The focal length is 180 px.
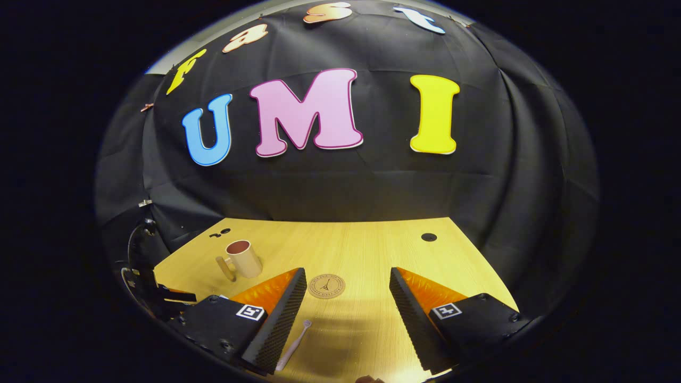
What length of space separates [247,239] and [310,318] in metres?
0.442

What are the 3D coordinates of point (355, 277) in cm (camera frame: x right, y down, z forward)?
(3.2, 21.8, 36.1)

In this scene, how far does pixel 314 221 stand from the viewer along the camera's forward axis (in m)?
0.680

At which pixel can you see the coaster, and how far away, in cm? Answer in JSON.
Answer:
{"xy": [327, 285], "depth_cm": 33.9}

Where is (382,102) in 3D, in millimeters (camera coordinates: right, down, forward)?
(125, -322, 437)

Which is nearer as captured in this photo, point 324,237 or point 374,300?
point 374,300

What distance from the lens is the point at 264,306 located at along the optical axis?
0.078 metres

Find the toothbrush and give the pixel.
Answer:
(288, 355)

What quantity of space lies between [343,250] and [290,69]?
2.242 feet

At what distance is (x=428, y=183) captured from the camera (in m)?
0.537

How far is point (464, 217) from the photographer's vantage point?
1.860 ft

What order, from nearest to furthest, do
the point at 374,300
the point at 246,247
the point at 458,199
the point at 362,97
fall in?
the point at 374,300
the point at 246,247
the point at 362,97
the point at 458,199

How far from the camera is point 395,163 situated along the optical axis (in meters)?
0.518

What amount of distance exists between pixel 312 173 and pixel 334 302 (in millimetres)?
442

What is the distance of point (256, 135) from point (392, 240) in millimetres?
598

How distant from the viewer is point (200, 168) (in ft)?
1.874

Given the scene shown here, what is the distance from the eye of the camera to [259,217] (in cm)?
71.6

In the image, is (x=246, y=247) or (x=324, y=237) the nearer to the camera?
(x=246, y=247)

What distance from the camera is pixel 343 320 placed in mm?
237
